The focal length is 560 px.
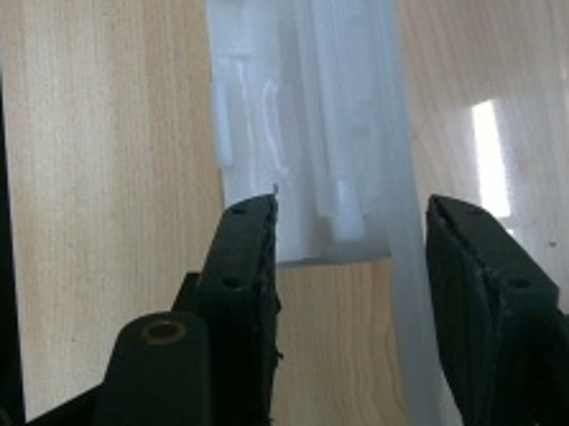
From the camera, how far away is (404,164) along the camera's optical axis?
0.081m

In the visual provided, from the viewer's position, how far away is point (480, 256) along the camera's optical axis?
0.081m

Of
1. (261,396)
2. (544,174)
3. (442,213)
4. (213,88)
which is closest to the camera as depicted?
(261,396)

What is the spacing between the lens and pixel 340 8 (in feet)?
0.270

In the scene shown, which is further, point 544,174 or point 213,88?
point 544,174

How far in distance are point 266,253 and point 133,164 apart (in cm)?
11.0

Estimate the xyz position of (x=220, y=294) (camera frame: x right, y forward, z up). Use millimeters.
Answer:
(-8, 75, -11)

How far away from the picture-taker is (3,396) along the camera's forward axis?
240 mm

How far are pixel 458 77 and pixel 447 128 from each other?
17mm

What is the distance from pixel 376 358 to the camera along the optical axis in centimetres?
17.1

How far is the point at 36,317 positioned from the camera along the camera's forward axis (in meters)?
0.187

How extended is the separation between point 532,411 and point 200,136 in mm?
136

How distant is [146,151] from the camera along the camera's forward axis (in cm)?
18.6

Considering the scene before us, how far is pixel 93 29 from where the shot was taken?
0.627 ft

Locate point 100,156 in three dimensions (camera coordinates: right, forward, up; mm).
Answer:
(-61, 188, 19)

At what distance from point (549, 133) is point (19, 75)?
0.177 meters

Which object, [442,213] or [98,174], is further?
[98,174]
